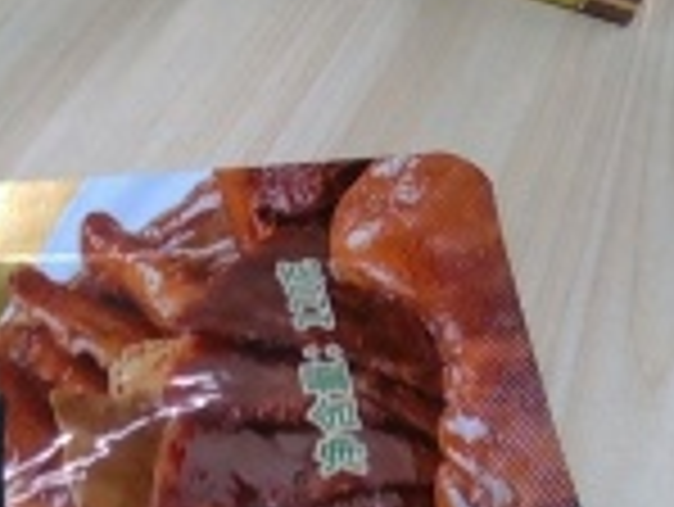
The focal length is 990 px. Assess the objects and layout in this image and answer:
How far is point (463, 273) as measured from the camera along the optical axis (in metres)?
0.170

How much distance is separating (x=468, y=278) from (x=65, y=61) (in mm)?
90

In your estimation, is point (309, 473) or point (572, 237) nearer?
point (309, 473)

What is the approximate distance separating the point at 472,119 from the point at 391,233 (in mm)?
40

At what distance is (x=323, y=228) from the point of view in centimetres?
17.1

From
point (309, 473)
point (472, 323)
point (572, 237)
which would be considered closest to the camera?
point (309, 473)

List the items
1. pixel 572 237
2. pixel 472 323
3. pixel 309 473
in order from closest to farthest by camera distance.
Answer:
1. pixel 309 473
2. pixel 472 323
3. pixel 572 237

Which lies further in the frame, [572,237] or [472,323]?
[572,237]

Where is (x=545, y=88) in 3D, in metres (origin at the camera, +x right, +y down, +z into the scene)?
(0.043, -0.033, 0.209)

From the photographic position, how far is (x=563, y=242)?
0.604 feet

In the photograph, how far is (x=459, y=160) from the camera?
0.592 feet

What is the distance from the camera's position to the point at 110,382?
0.466 ft

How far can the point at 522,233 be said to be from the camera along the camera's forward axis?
184 mm

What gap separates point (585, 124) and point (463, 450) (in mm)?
85

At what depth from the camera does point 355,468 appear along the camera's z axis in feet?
0.455

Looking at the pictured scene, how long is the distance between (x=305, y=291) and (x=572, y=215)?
59mm

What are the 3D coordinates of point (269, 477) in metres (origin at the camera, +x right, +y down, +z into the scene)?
(-0.010, 0.032, 0.136)

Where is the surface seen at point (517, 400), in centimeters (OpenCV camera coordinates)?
(2.9, 2.4, 15.6)

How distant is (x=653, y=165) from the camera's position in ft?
0.654

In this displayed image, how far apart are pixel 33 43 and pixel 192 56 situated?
0.031 m

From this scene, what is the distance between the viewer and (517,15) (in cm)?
22.2

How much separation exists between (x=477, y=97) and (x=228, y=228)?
0.211 ft
